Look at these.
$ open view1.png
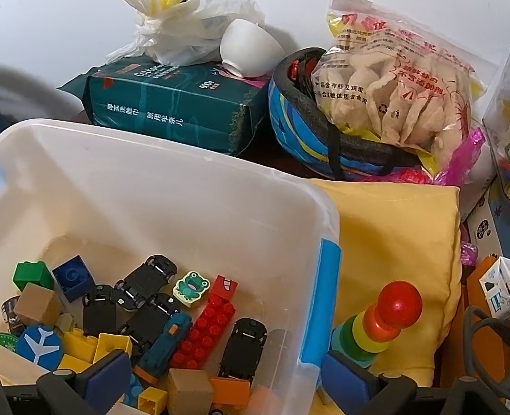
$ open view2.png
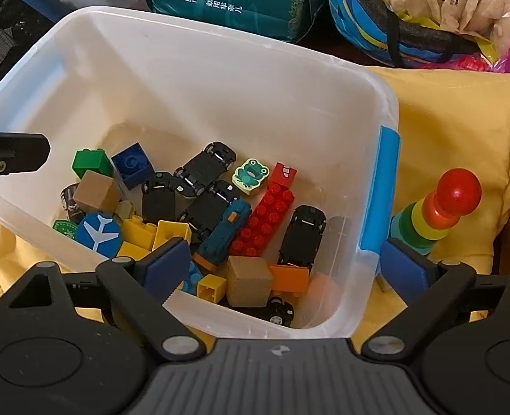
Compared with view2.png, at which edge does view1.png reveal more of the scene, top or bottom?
top
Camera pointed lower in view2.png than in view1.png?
yes
